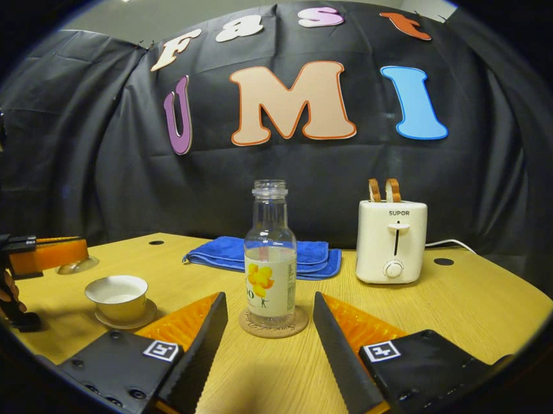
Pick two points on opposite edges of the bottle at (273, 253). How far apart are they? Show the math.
Physical span ≈ 5.6 cm
Edges: (244, 253), (296, 253)
Span in the image = 296 − 244 = 52 px
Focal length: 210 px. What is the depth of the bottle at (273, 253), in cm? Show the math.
Depth = focal length × physical span / span in the image = 210 × 5.6 / 52 = 22.6 cm
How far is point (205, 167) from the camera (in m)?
0.71
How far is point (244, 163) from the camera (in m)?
0.65
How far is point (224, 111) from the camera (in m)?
0.64
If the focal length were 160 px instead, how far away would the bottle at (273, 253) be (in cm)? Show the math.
Depth = focal length × physical span / span in the image = 160 × 5.6 / 52 = 17.2 cm
